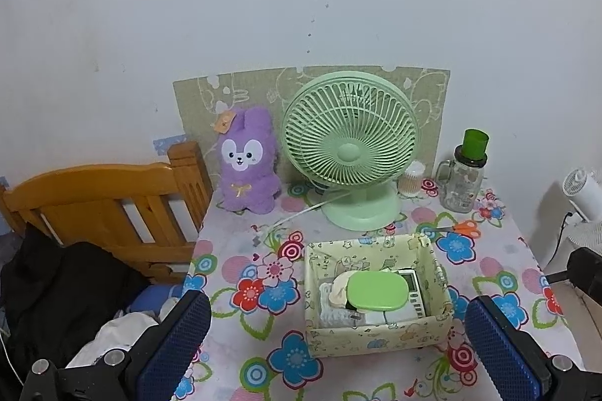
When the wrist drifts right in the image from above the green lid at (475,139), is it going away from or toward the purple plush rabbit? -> away from
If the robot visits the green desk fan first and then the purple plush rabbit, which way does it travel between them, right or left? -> left
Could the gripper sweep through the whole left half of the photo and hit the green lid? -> no
